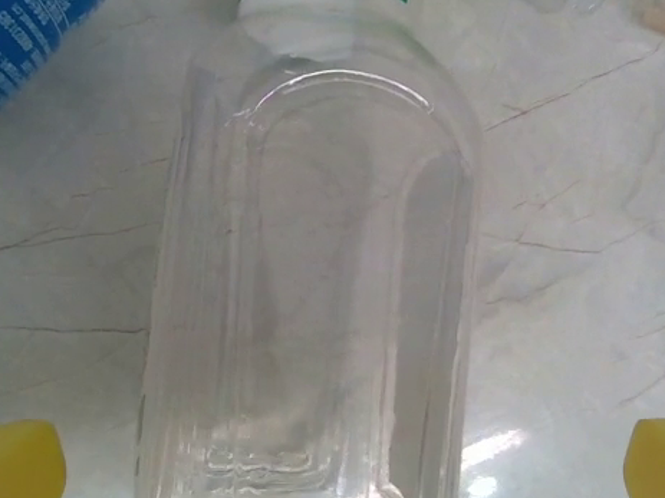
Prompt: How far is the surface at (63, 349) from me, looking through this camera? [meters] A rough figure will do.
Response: Approximately 0.13 m.

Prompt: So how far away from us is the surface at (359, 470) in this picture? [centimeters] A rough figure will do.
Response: Estimated at 15 cm.

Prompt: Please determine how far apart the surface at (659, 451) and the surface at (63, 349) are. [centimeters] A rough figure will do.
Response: Somewhere around 12 cm.

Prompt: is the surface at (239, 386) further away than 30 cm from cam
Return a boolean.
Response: false

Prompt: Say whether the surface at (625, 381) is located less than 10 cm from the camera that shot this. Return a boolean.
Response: false

